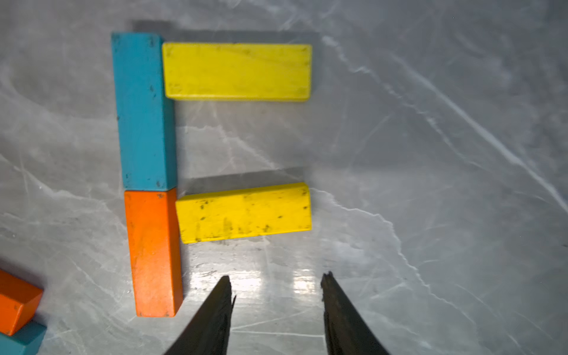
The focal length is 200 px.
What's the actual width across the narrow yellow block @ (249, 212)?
roughly 3.1 cm
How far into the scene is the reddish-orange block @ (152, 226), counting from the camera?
roughly 13.8 cm
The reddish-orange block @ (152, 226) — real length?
roughly 8.9 cm
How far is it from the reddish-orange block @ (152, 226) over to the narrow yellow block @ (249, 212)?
roughly 6.7 cm
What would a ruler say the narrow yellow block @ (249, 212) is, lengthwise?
roughly 9.1 cm
